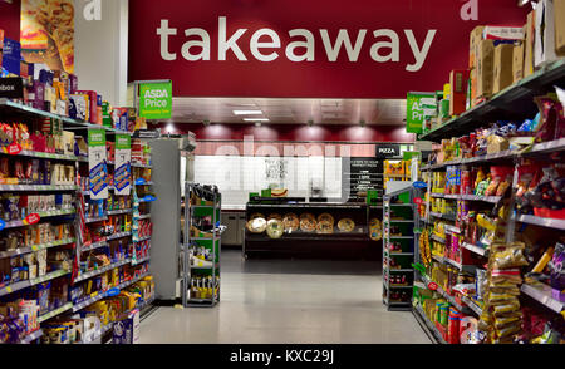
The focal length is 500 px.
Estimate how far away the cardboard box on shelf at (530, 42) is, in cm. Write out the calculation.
Endpoints: (530, 12), (528, 75)
Actual size ≈ 36.2 cm
Apparent size = √((530 − 528)² + (75 − 12)²) = 63 px
Depth = focal length × actual size / apparent size = 500 × 36.2 / 63 = 287.3 cm
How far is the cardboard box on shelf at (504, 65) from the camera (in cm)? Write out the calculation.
Endpoints: (502, 43), (502, 89)
Actual size ≈ 30.8 cm
Apparent size = 89 − 43 = 46 px
Depth = focal length × actual size / apparent size = 500 × 30.8 / 46 = 334.8 cm
